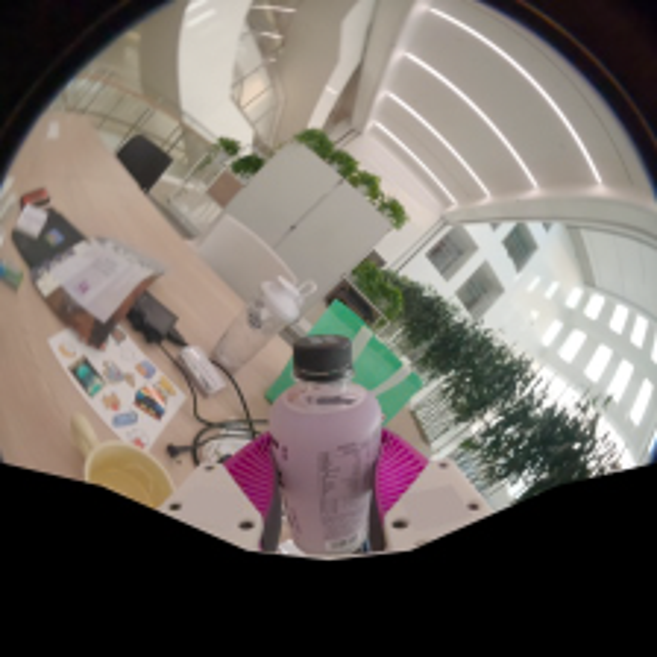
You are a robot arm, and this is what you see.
the cluttered desk at (118, 309) depth value: 0.29 m
real distance the cluttered desk at (118, 309) to pixel (332, 247): 2.57 m
pixel (318, 250) to pixel (464, 291) straight line: 5.42 m
pixel (180, 400) distance to camera: 0.33 m
depth of pixel (318, 250): 2.70 m
pixel (332, 247) observed depth: 2.69 m
farther item, pixel (491, 294) vs pixel (309, 230): Pixel (491, 294)
camera distance difference pixel (464, 291) vs pixel (353, 230): 3.80 m
